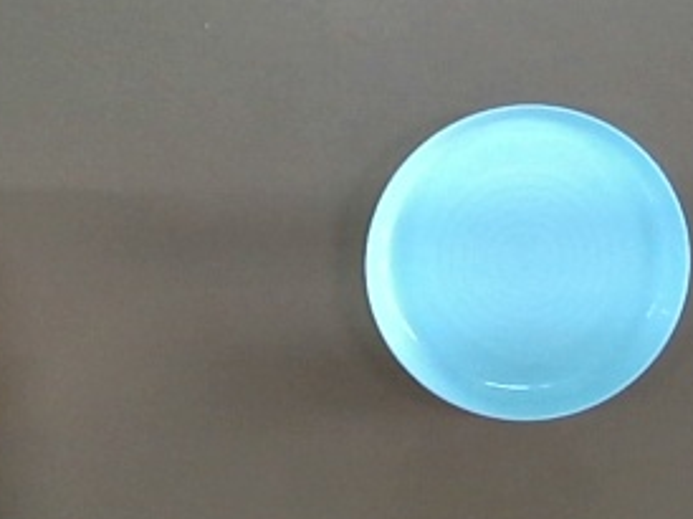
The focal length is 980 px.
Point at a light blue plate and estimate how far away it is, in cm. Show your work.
Location: (527, 236)
Endpoints: (365, 262), (689, 262)
Span in pixels = 689 - 365 = 324 px
Real span ~ 18.5 cm
Distance = focal length * real span / span in pixels = 980 * 18.5 / 324 = 56.0 cm
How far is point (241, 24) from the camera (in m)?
0.552
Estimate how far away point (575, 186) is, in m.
0.566
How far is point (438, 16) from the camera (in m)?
0.550
